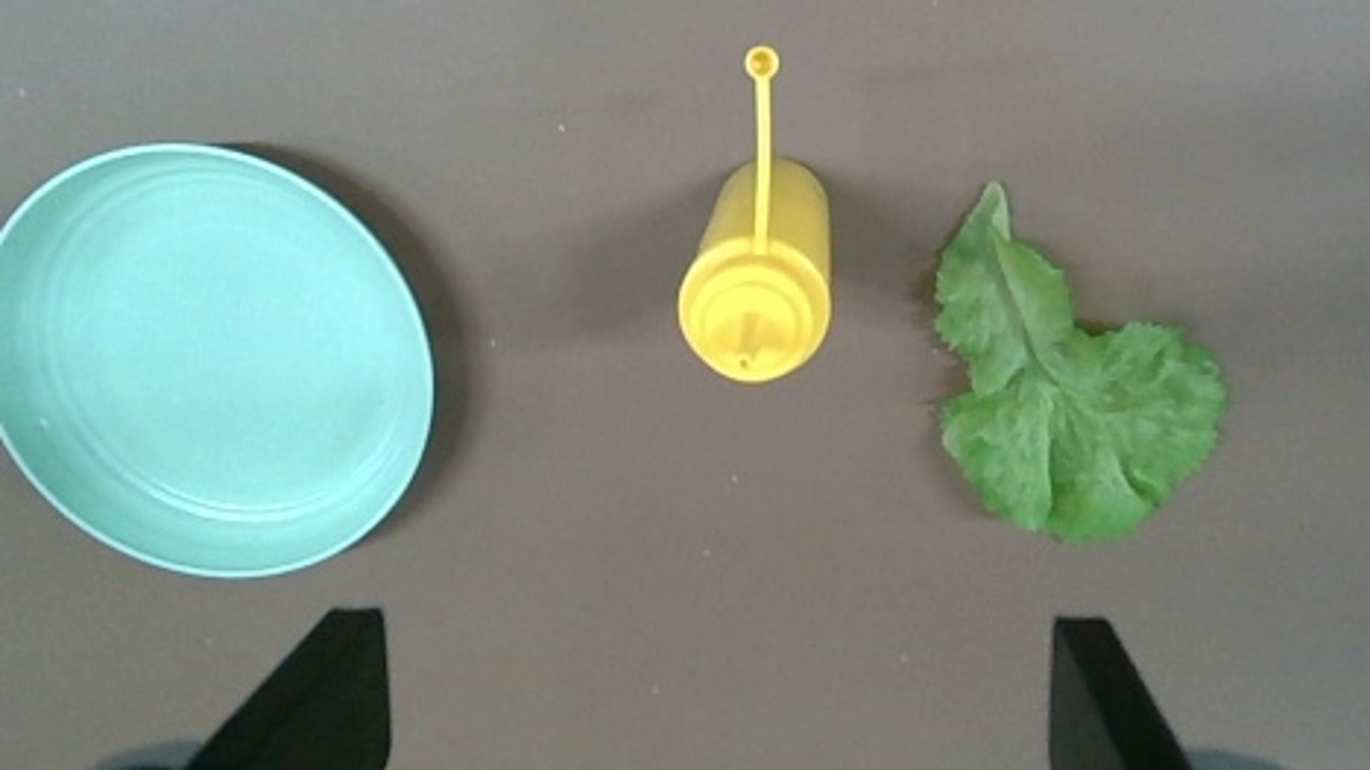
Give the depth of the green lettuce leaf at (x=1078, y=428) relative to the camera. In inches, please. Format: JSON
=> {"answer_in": 19.6}
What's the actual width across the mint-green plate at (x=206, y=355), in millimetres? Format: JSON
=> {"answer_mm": 198}
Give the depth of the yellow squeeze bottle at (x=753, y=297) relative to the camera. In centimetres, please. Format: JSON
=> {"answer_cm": 34.0}
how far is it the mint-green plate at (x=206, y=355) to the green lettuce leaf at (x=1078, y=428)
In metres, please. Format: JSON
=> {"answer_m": 0.389}
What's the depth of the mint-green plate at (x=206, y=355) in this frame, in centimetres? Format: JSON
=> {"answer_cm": 50.2}
